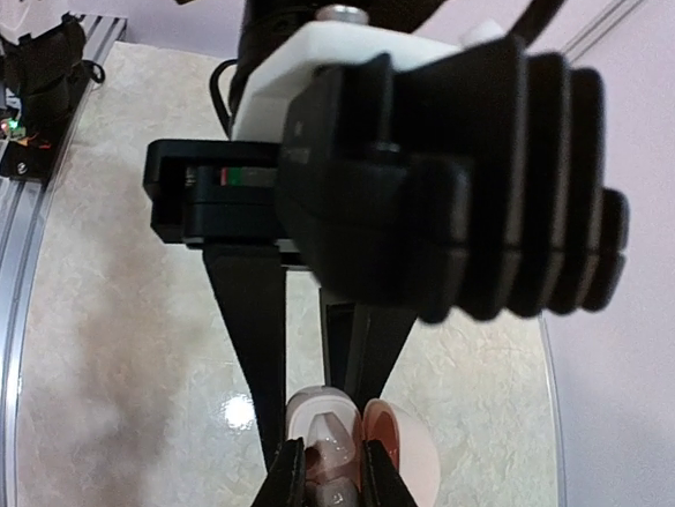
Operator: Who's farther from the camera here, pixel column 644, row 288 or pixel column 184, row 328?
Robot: pixel column 644, row 288
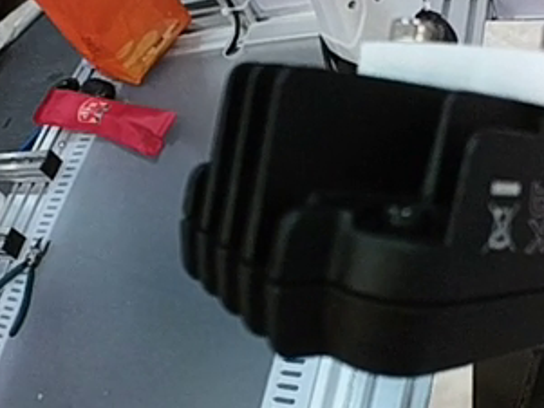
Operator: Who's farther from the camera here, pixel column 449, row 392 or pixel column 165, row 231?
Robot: pixel column 165, row 231
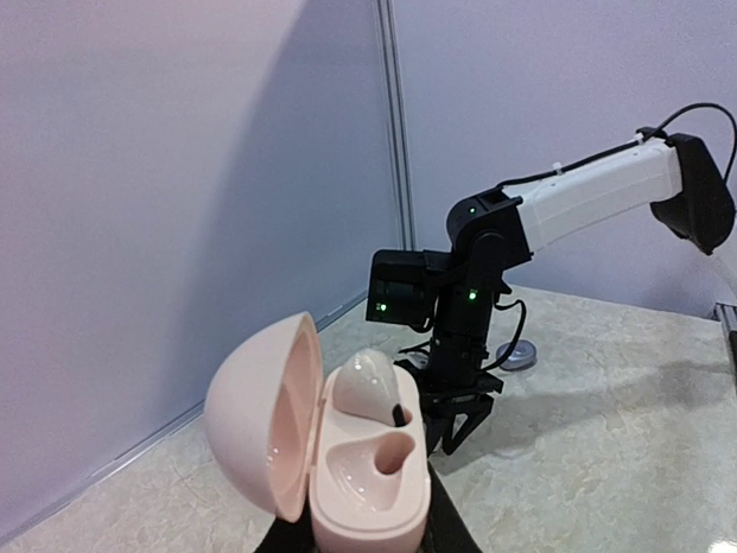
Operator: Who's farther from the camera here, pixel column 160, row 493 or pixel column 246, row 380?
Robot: pixel column 160, row 493
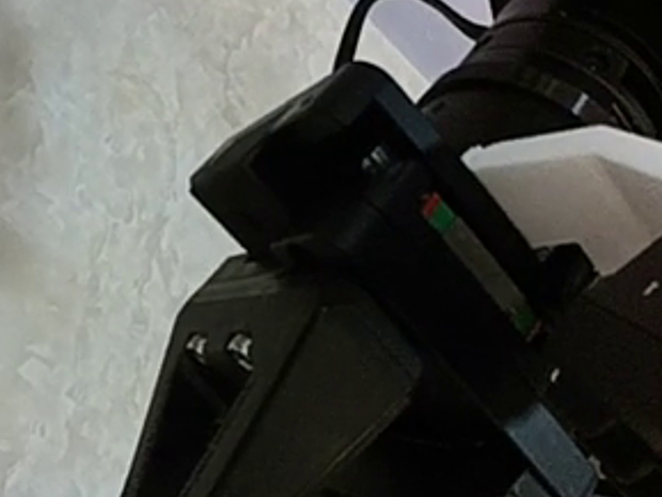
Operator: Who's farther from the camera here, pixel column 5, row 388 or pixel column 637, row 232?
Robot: pixel column 5, row 388
